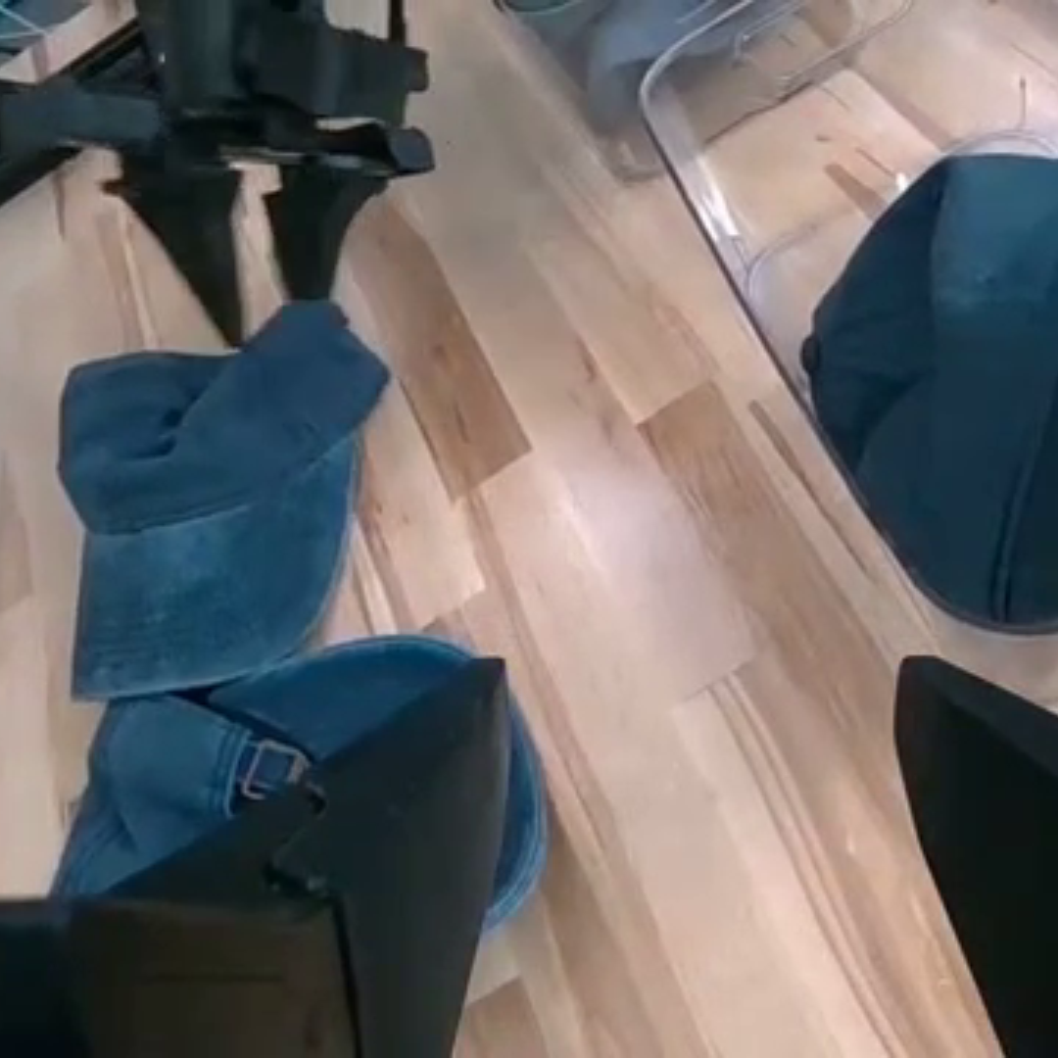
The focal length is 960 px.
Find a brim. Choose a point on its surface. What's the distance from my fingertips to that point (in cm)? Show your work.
Where the fingertips would meet: at (721, 694), depth ≈ 10.9 cm
Brim: at (204, 601), depth ≈ 40.0 cm
Forward = object depth - fingertip depth = 40.0 - 10.9 = 29.1 cm
Right of the fingertips ≈ -19.0 cm
Down from the fingertips ≈ 1.1 cm
Distance = √(forward² + right² + down²) = √(29.1² + (-19.0)² + 1.1²) = 34.8 cm
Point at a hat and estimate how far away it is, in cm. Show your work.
Location: (210, 439)
Edges: (77, 509), (350, 491)
Size in pixels = √((350 - 77)² + (509 - 491)²) = 274 px
Actual size ≈ 12.3 cm
Depth = focal length × actual size / size in pixels = 960 × 12.3 / 274 = 43.1 cm
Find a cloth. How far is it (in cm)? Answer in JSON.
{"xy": [195, 750], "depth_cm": 37.0}
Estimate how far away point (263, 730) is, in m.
0.38
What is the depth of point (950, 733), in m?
0.09
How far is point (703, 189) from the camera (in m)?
0.46
